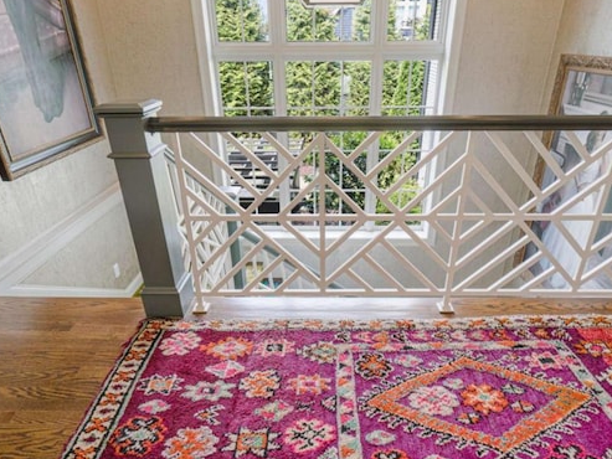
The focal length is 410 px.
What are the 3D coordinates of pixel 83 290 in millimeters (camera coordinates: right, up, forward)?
(-1615, -451, 3030)

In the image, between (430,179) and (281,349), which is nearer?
(281,349)

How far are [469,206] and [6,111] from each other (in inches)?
150

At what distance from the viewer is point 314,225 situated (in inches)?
178

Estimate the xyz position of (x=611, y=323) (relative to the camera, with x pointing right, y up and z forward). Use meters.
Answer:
(1.36, -0.42, 1.73)

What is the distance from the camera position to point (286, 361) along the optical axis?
161cm

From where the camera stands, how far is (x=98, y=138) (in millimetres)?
3401

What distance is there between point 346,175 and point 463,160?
8.73 feet

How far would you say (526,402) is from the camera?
1373 millimetres

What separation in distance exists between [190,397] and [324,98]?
3.16m

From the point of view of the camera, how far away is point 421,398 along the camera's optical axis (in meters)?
1.41

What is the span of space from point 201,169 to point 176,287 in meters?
2.53

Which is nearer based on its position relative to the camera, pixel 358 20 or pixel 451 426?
pixel 451 426

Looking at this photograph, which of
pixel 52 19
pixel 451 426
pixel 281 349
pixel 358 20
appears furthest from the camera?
pixel 358 20

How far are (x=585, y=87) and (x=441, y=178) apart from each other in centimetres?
219

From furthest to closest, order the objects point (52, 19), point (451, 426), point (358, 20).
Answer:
point (358, 20) > point (52, 19) > point (451, 426)

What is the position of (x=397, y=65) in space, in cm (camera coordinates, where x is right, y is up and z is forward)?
(86, 154, 383)

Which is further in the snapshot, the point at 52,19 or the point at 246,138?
the point at 246,138

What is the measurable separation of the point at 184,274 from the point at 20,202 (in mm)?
1382

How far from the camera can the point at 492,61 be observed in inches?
140

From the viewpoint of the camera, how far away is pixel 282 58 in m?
3.82

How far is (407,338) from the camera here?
171 cm

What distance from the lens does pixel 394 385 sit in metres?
1.47
